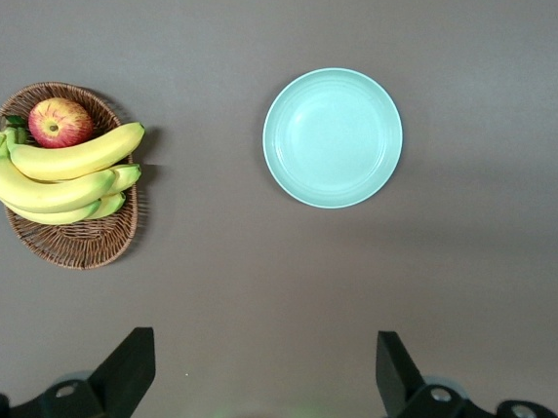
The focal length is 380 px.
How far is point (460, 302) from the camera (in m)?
0.623
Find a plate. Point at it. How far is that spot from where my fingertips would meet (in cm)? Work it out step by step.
Where the fingertips would meet: at (266, 352), depth ≈ 16.4 cm
Plate: at (333, 137), depth ≈ 56.0 cm
Forward = object depth - fingertip depth = 56.0 - 16.4 = 39.6 cm
Right of the fingertips ≈ 7.4 cm
Down from the fingertips ≈ -16.9 cm
Total distance = √(forward² + right² + down²) = √(39.6² + 7.4² + (-16.9)²) = 43.7 cm
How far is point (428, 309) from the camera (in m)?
0.627
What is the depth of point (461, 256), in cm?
60.4
